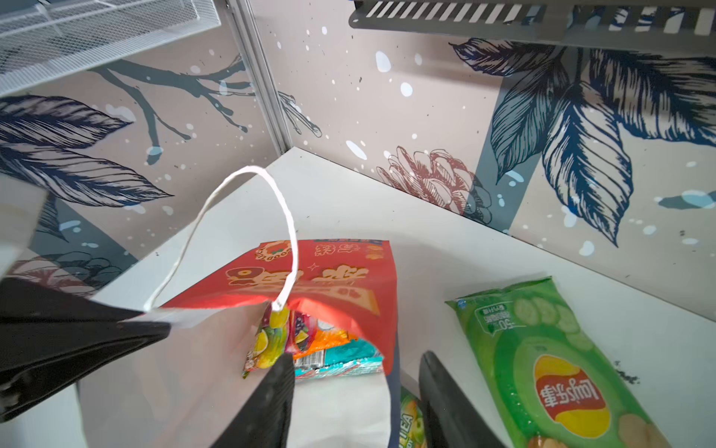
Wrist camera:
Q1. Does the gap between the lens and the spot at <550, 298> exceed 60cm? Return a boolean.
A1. false

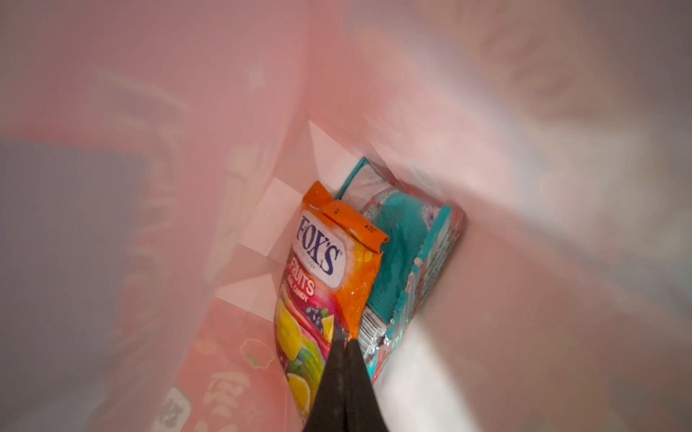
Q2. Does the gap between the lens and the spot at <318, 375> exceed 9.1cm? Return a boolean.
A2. true

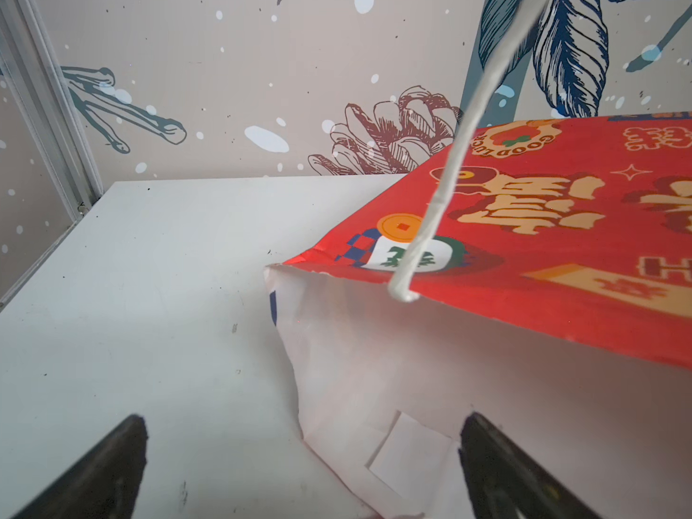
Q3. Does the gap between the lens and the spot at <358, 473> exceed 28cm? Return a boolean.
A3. false

